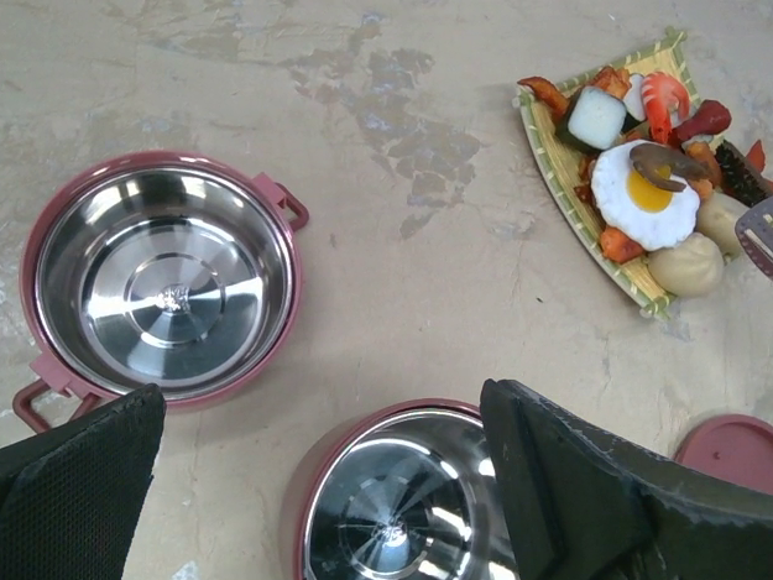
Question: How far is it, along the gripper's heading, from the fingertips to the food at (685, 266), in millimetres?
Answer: About 215mm along the axis.

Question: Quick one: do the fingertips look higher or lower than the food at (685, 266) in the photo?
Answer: In the photo, the fingertips appear lower than the food at (685, 266).

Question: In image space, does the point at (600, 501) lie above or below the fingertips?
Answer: The point at (600, 501) appears below the fingertips in the image.

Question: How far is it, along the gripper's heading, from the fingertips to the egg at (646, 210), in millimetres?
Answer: About 246mm along the axis.

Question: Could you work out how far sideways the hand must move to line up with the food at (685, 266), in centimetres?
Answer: Approximately 26.4cm right.

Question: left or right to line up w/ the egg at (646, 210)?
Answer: It's right for the egg at (646, 210).

